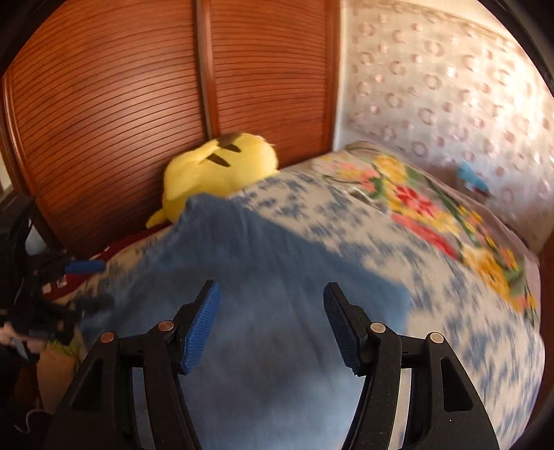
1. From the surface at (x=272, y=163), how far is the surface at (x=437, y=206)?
~79.3 cm.
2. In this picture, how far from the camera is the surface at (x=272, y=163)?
~64.3 cm.
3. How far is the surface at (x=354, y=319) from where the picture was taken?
~8.5 cm.
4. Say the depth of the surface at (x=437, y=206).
~77.1 cm.
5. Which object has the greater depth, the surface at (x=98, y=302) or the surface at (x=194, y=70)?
The surface at (x=194, y=70).
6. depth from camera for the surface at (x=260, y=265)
~17.5 cm.
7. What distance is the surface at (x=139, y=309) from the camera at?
~16.7 cm.
